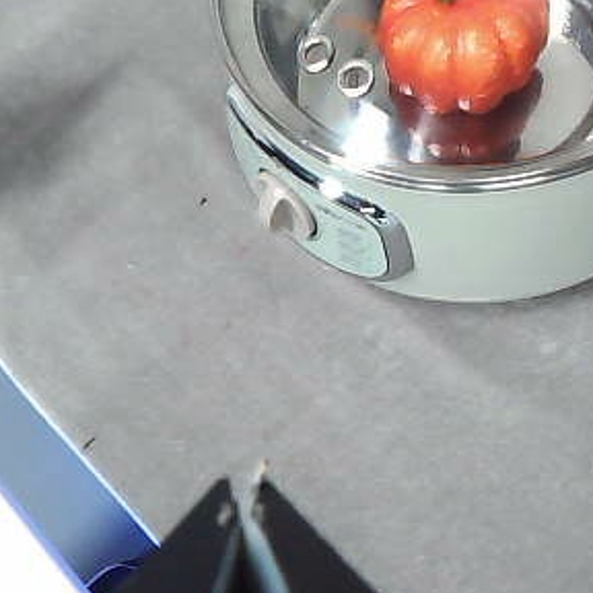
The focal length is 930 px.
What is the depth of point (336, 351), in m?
0.50
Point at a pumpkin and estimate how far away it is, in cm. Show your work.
Pixel: (462, 27)
Edges: (379, 32), (546, 35)
Apparent size = sqrt((546 - 379)^2 + (35 - 32)^2) = 167 px
Real size ≈ 7.9 cm
Distance = focal length * real size / apparent size = 930 * 7.9 / 167 = 44.0 cm
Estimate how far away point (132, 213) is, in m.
0.56
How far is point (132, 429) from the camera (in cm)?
50.9
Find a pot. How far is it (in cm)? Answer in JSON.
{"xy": [526, 200], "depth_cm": 37.7}
